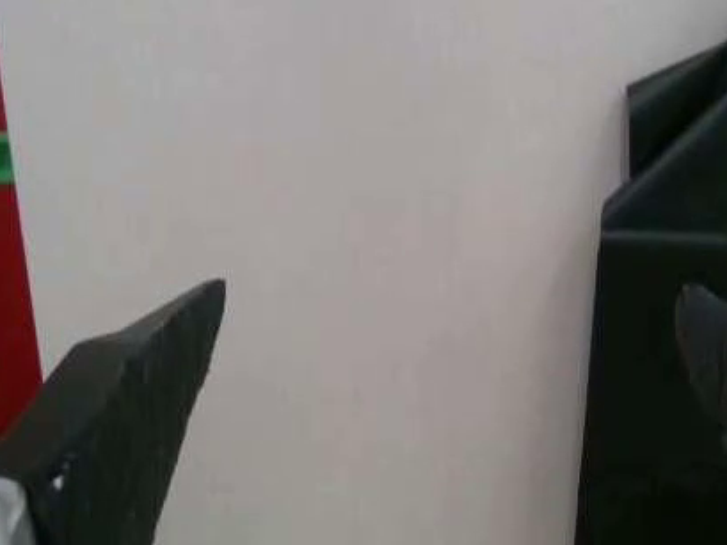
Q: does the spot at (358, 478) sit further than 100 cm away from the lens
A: No
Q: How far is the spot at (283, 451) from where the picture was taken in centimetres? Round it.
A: 47
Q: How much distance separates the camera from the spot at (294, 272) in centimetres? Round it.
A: 45
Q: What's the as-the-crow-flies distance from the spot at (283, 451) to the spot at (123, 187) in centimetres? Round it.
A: 20
